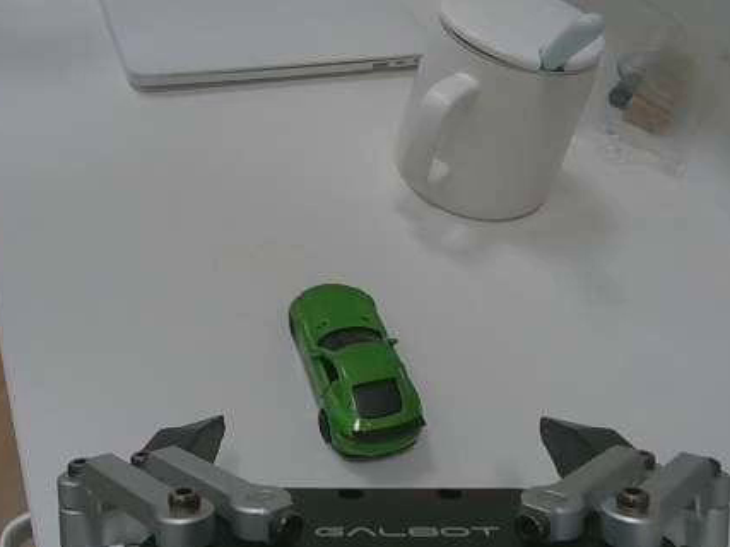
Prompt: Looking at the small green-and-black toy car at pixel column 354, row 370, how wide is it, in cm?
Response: 3.8 cm

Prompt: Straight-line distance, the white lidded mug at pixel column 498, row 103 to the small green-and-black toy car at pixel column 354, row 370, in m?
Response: 0.147 m

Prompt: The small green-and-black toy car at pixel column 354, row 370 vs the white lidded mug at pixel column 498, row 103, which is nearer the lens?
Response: the small green-and-black toy car

